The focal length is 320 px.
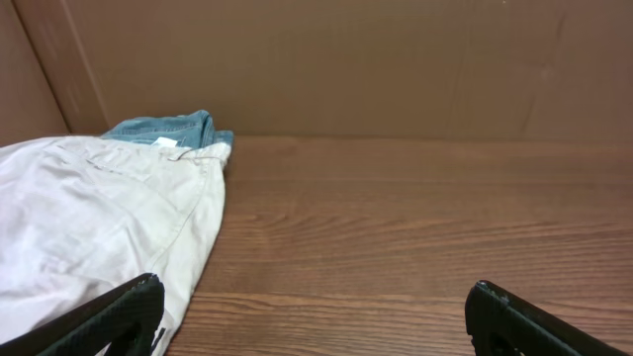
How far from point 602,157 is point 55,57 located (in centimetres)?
100.2

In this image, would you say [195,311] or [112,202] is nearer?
[195,311]

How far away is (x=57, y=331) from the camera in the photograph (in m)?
0.060

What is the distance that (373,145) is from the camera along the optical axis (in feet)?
1.949

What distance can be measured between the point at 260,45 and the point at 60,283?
1.460ft

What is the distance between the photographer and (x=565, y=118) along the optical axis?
588mm

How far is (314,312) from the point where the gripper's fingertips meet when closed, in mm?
211

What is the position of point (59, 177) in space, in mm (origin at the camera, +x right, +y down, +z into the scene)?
(-312, -1, 383)

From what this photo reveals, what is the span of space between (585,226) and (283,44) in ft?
1.676

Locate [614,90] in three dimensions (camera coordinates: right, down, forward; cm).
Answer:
(52.2, -15.5, 56.0)

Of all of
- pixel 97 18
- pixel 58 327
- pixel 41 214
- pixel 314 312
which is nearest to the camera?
pixel 58 327

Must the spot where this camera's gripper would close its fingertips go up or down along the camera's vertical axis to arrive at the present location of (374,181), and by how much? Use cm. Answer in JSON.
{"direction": "up", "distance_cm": 2.9}

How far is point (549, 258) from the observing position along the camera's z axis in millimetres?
346

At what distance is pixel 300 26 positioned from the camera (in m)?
0.533

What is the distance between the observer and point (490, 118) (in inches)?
23.42

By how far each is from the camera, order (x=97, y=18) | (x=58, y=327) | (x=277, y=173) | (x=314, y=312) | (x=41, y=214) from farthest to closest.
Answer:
1. (x=97, y=18)
2. (x=277, y=173)
3. (x=41, y=214)
4. (x=314, y=312)
5. (x=58, y=327)

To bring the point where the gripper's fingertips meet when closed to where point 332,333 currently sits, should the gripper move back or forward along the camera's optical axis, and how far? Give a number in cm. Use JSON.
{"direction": "forward", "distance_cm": 17.5}

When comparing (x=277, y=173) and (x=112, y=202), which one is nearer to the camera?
(x=112, y=202)

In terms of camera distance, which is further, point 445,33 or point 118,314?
point 445,33

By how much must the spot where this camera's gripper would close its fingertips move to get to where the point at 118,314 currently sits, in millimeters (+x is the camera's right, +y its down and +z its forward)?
(-46, -2, -21)

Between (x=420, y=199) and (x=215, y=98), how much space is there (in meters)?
0.415

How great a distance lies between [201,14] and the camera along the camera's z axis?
0.532m

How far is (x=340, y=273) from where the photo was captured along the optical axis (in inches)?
12.92

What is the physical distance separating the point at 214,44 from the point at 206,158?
231 millimetres

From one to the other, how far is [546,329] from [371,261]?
0.284 meters

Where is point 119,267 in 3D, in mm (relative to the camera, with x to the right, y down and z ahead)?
(-185, 82, 295)

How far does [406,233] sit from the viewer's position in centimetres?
38.1
